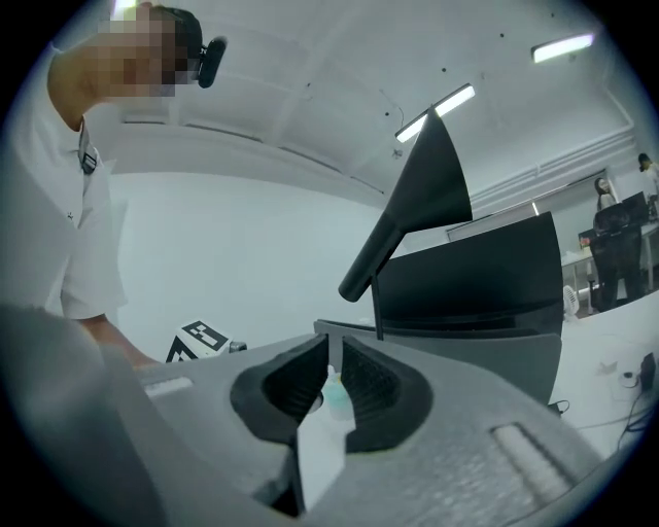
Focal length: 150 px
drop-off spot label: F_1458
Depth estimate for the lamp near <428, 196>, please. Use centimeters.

about 14 cm

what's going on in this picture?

a fisheye view past a gripper's black jaws shows a white-walled office with a person in a white shirt on the left and a dark screen on the right.

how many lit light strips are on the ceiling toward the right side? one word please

two

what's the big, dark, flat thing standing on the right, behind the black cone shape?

it looks like a black monitor.

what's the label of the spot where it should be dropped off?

the drop-off spot is labelled F_1458.

